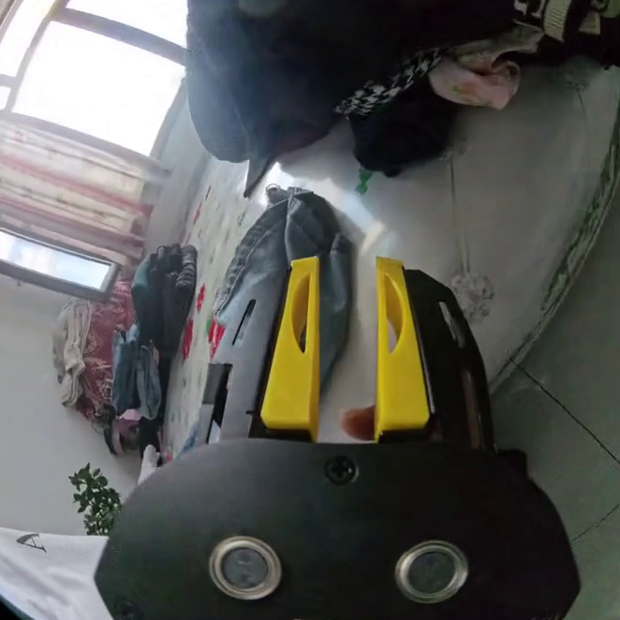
- How much distance separates the camera from point (95, 327)? [millimetres] No need to be exact.
= 1454
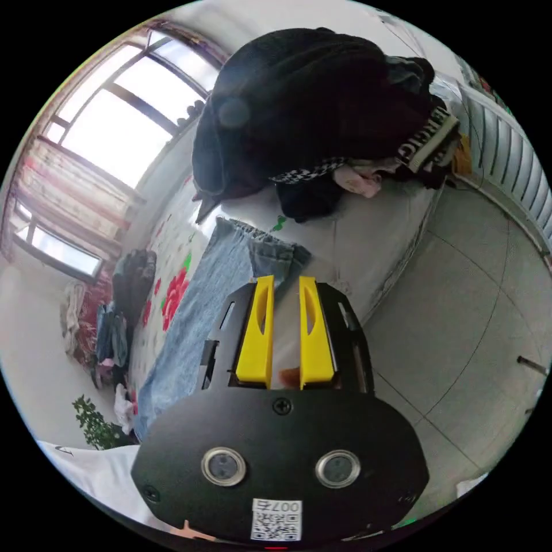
- How much distance separates the camera from point (169, 207)? [millimetres] No need to be exact.
= 1193
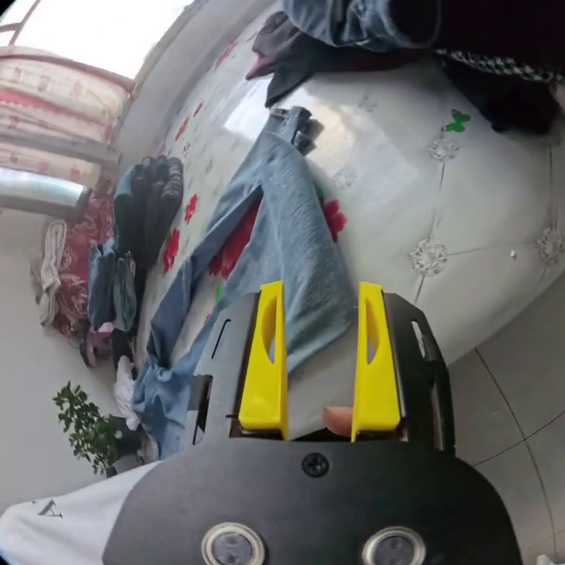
- How much distance separates the camera from point (362, 158)? [millimetres] No need to be exact.
= 268
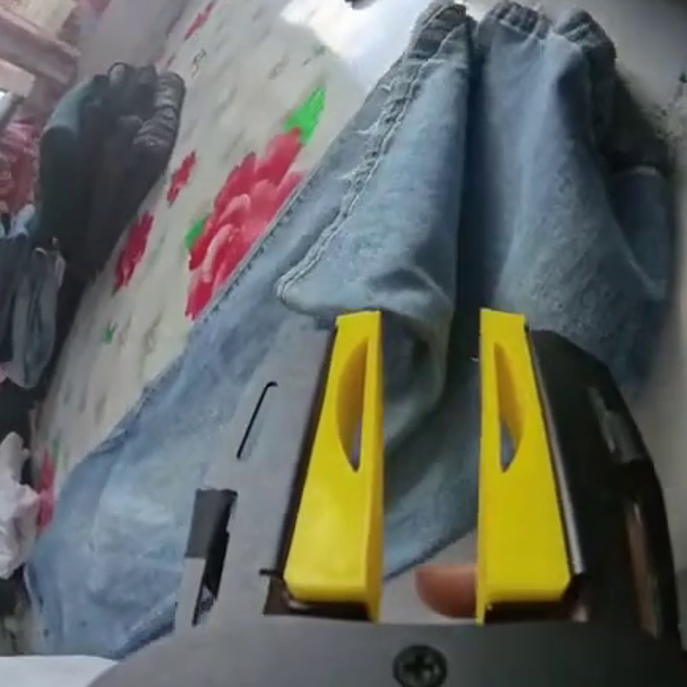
- How much distance separates the camera from point (589, 444)? [millimetres] No need to be exact.
= 74
